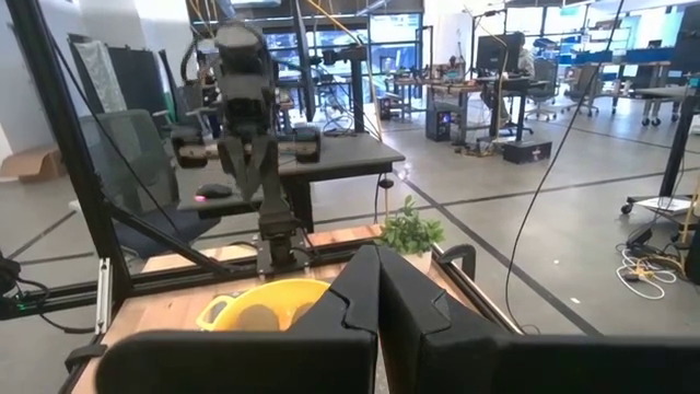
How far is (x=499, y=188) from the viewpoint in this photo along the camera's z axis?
137.94 inches

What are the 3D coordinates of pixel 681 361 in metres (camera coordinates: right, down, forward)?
(0.033, 0.016, 0.035)

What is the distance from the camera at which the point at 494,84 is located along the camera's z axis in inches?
173.23

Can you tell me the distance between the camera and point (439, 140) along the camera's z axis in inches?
211.04

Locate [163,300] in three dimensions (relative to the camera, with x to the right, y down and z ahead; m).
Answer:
(-0.405, 0.223, 0.778)

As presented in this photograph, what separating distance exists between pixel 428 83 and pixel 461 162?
1.671 metres

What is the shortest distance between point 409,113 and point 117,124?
4.879m

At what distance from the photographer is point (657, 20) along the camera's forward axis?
4.782 meters

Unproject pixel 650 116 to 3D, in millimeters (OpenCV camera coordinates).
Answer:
(4528, -1237, 5247)

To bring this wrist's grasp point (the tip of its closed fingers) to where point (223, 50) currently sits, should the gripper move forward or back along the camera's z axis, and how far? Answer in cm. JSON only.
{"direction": "forward", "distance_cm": 32.5}

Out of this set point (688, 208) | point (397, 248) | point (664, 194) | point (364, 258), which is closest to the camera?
point (364, 258)

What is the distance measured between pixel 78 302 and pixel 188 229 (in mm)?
1102

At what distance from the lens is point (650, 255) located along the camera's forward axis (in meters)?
2.199

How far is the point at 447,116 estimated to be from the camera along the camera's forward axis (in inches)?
206.94

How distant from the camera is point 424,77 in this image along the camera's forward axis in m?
5.494

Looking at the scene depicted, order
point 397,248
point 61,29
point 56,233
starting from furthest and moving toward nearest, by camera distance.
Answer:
point 61,29
point 56,233
point 397,248

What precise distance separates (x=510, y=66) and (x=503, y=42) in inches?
12.10

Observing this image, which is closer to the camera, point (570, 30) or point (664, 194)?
point (664, 194)

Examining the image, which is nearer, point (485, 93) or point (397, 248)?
point (397, 248)

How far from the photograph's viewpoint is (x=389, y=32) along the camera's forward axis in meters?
5.458

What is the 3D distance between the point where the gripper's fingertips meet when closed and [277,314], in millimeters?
358

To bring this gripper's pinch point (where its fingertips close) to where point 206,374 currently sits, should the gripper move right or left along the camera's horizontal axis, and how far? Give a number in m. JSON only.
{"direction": "left", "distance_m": 0.024}

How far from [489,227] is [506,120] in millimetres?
2547

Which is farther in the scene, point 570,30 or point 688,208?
point 570,30

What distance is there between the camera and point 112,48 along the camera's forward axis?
4.677m

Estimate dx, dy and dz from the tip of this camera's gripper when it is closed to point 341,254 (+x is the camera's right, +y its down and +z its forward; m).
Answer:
(-0.024, 0.120, 0.789)

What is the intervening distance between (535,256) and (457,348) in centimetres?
264.8
